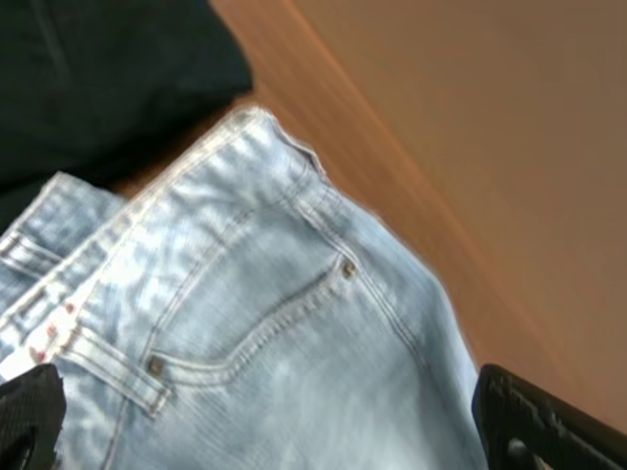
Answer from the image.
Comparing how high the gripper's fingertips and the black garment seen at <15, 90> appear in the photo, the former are lower.
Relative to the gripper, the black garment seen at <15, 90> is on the left.
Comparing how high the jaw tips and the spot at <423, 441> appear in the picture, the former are higher.
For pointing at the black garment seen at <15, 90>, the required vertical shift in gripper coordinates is up.
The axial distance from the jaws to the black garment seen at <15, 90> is 11.4 centimeters.
